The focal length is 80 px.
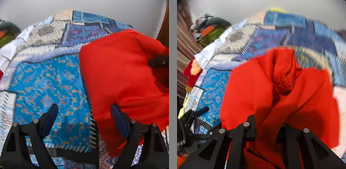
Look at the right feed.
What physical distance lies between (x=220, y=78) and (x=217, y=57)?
171 millimetres

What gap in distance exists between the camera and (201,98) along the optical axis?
0.29 meters

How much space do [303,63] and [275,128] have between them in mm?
169

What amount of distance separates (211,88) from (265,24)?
1.544 feet

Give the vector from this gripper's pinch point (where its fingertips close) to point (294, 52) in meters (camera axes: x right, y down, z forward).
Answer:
(0.089, -0.131, 0.071)

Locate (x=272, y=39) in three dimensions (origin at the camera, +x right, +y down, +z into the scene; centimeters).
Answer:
(5.5, -23.0, 36.0)

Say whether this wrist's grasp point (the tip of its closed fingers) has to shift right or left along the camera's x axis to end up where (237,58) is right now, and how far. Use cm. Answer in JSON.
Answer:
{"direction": "left", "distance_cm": 11.1}

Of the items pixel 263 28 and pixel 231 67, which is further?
pixel 263 28

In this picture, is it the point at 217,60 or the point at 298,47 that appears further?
the point at 217,60

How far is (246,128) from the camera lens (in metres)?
0.07

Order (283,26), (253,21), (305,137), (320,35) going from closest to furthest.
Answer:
1. (305,137)
2. (320,35)
3. (283,26)
4. (253,21)

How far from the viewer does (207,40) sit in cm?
105.4

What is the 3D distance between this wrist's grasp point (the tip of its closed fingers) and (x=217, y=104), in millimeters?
270

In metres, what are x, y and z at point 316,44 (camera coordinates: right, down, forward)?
(0.200, -0.151, 0.216)

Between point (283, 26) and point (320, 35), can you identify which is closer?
point (320, 35)

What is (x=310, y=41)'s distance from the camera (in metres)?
0.23

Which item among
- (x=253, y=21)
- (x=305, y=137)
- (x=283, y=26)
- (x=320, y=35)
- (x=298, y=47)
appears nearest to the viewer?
(x=305, y=137)

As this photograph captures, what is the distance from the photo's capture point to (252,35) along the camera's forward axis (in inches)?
15.47

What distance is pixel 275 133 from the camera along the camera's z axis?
0.227 ft

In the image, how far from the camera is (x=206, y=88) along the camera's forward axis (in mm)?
324

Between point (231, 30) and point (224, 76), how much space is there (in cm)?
48.1

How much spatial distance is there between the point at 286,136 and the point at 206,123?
0.37 meters

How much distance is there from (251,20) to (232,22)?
115.0cm

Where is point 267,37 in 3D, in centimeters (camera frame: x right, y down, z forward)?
(2.9, -24.7, 37.0)

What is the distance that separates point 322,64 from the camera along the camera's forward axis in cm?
16.2

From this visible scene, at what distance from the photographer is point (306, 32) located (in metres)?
0.28

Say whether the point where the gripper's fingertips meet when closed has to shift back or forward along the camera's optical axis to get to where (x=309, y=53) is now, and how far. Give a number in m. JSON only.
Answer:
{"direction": "forward", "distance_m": 0.059}
